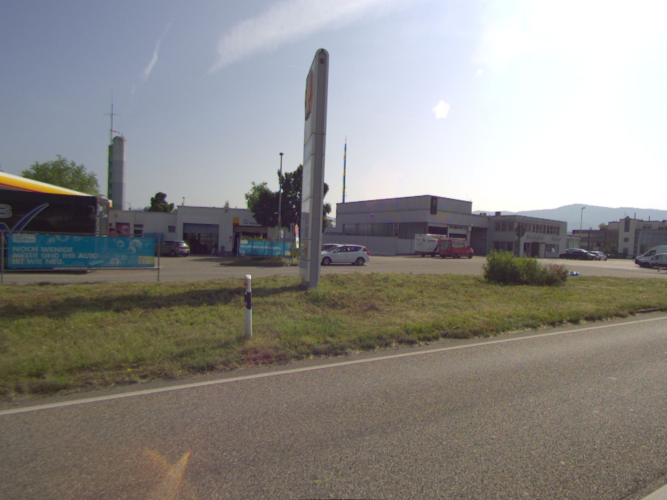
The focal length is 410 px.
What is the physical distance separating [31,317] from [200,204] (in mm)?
38365

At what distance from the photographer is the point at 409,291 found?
11.9 meters

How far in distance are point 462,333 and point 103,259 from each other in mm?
11595

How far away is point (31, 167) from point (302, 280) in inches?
3281

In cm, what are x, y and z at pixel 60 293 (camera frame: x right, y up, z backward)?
(-584, -90, -887)

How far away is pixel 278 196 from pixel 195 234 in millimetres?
19178

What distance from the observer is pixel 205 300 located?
32.3 ft

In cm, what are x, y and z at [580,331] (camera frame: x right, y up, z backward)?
(506, -160, -830)

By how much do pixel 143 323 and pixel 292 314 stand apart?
106 inches

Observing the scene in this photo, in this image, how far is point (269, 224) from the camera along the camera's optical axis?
4046cm

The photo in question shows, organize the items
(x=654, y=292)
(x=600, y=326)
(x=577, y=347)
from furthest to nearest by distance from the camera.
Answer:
1. (x=654, y=292)
2. (x=600, y=326)
3. (x=577, y=347)

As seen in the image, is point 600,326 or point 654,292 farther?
point 654,292

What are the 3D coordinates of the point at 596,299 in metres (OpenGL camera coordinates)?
(7.59, -1.37, -11.71)

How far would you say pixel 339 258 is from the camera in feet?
101

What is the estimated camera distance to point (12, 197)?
68.5 feet

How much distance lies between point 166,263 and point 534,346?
25511 mm

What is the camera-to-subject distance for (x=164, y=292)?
35.4ft

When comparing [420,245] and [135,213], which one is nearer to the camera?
[135,213]

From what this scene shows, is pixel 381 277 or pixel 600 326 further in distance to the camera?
pixel 381 277

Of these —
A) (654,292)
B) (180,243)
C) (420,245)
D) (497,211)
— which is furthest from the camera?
(497,211)

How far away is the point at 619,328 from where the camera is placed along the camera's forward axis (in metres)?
8.76

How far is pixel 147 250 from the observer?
46.5 ft

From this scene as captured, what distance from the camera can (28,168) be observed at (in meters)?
75.4
